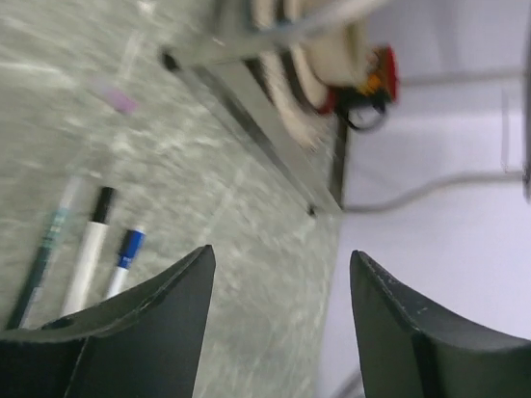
**If I push the black-ended white pen at [96, 229] from its left side, will it move away from the centre or toward the centre of the photo?**
Toward the centre.

**If this image were split down the middle into two tiles, which tile would lack the blue-ended white pen at [135, 236], left or right?**
Right.

